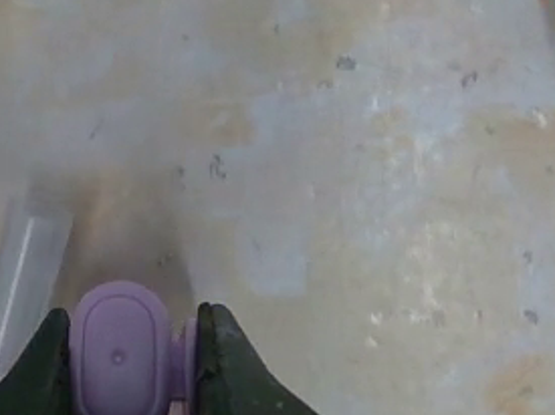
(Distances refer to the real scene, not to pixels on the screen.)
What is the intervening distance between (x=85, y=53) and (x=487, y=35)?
6.9 centimetres

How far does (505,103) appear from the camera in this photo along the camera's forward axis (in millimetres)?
161

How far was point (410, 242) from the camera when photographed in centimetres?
16.4

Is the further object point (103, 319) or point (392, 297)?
point (392, 297)

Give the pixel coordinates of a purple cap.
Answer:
(118, 371)

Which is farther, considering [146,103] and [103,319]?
[146,103]

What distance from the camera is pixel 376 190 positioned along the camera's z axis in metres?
0.16

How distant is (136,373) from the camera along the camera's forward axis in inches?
4.61

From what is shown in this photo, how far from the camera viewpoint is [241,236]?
6.16 inches

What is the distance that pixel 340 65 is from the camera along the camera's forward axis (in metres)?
0.15

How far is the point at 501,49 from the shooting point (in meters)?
0.16

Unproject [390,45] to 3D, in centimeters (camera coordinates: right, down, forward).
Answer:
(1.8, -2.8, 15.4)

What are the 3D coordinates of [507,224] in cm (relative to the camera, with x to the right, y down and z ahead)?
(4.1, 0.3, 16.7)

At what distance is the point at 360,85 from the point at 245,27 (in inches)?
0.89

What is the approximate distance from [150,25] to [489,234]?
72 mm

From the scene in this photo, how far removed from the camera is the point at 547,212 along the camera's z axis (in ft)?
0.55

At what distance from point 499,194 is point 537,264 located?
0.02m

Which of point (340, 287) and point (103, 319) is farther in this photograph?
point (340, 287)
